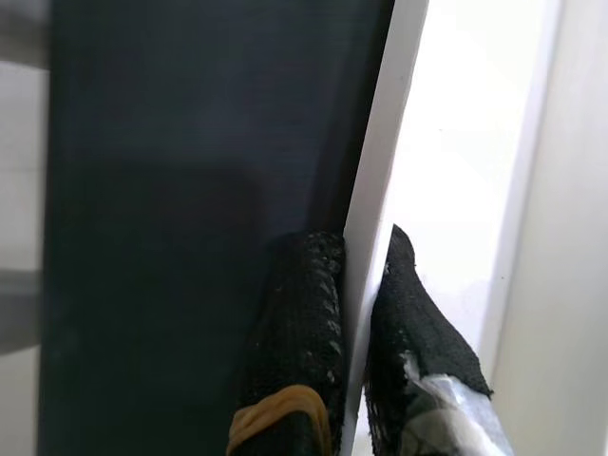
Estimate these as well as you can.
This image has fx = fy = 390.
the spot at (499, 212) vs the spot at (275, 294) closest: The spot at (275, 294)
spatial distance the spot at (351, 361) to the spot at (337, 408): 12 millimeters
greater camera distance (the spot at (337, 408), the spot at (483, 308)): The spot at (483, 308)
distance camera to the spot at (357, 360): 70 millimeters
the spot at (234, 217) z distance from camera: 100 millimeters
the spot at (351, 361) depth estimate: 70 millimeters
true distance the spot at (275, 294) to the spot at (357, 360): 19 millimeters
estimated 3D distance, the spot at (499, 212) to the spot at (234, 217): 88 millimeters
